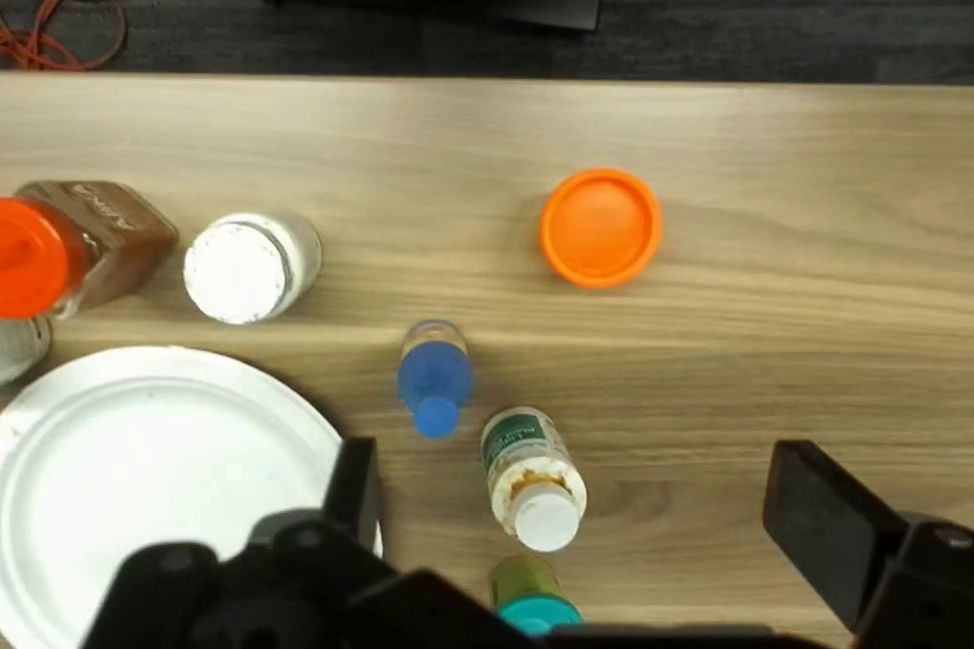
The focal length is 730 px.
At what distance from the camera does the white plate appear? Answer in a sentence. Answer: Looking through the camera, the white plate is about 39.0 centimetres away.
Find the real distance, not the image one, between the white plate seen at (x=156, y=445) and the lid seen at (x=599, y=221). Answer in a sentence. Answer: The real-world distance between the white plate seen at (x=156, y=445) and the lid seen at (x=599, y=221) is approximately 25.4 centimetres.
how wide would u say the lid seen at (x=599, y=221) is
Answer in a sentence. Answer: Edge to edge, the lid seen at (x=599, y=221) spans 5.1 centimetres.
